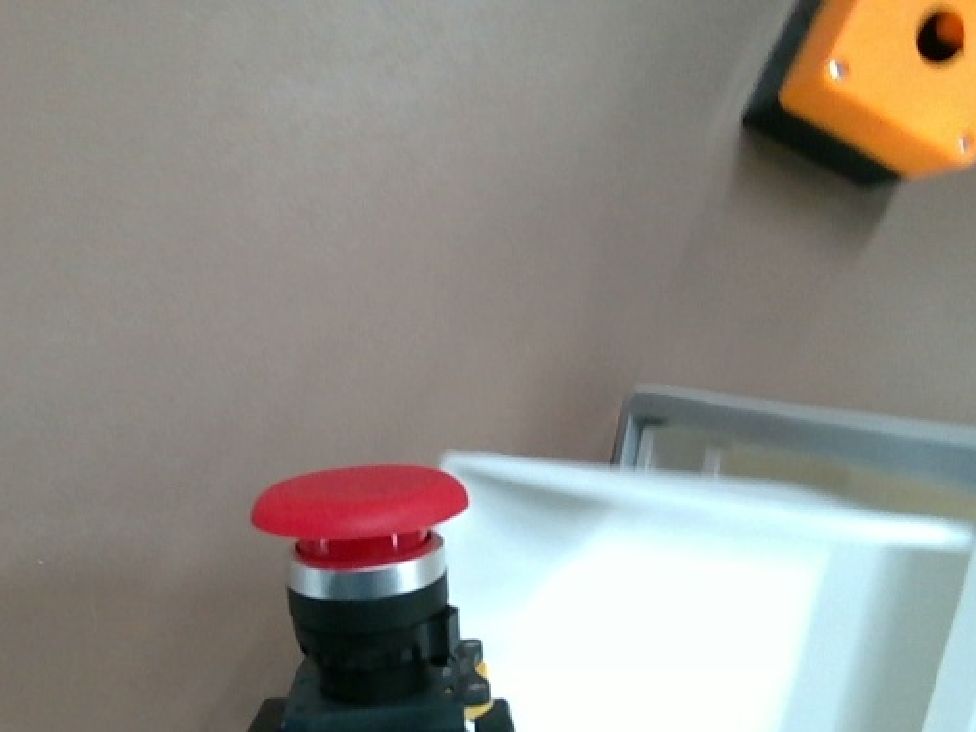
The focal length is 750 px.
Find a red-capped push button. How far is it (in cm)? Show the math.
Position in the image: (362, 515)
Edges: (263, 529), (466, 504)
Apparent size = sqrt((466 - 263)**2 + (529 - 504)**2) = 205 px
Real size ~ 3.7 cm
Distance from the camera = focal length * real size / apparent size = 750 * 3.7 / 205 = 13.5 cm
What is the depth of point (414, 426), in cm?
36.1
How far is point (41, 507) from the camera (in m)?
0.35
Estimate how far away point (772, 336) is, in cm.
37.3
